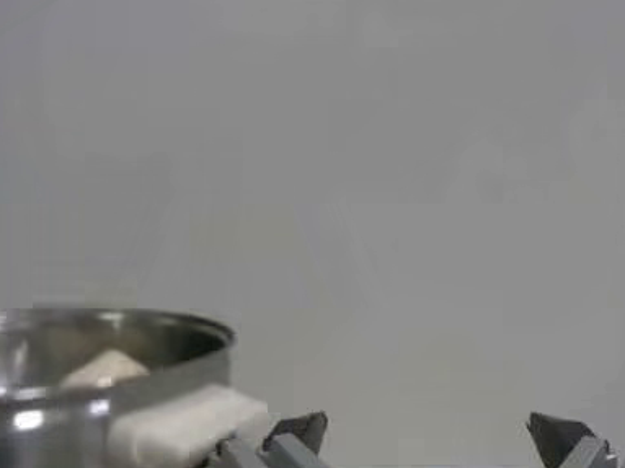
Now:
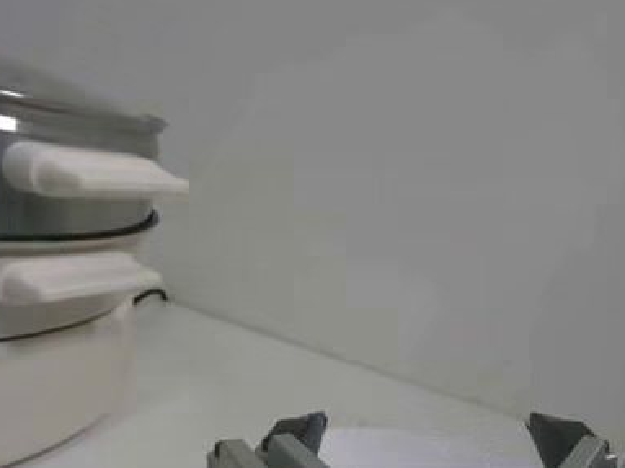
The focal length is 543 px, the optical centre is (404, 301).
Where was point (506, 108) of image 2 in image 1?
[545, 238]
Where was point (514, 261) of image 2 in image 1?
[584, 383]
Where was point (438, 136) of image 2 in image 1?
[483, 273]
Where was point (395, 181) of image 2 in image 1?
[449, 322]
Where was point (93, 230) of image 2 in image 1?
out of view
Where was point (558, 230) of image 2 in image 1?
[623, 347]
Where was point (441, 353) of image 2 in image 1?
out of view
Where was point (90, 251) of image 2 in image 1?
out of view
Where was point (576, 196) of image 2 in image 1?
out of view
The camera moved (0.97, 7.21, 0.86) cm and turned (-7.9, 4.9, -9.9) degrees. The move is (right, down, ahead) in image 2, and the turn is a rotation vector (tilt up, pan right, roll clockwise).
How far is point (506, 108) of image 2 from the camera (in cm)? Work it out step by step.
Same point in image 1: (545, 238)
Lens distortion: small
With the camera's turn undone = (545, 238) rotated by (7.9, -4.9, 9.9) degrees = (514, 184)
Disparity in y = 184 - 108 = 76 px
Pixels from centre = 184 - 301 = -117 px
Depth = (focal length * move down - pixels from centre * move ahead) / disparity = (543 * 7.21 - (-117) * 0.86) / 76 = (3915.03 - (-100.62)) / 76 = 4015.65 / 76 = 52.8 cm
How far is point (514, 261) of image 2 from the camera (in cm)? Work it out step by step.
Same point in image 1: (584, 383)
Lens distortion: small
With the camera's turn undone = (584, 383) rotated by (7.9, -4.9, 9.9) degrees = (522, 331)
Disparity in y = 331 - 261 = 70 px
Pixels from centre = 331 - 301 = 30 px
Depth = (focal length * move down - pixels from centre * move ahead) / disparity = (543 * 7.21 - 30 * 0.86) / 70 = (3915.03 - 25.8) / 70 = 3889.23 / 70 = 55.6 cm
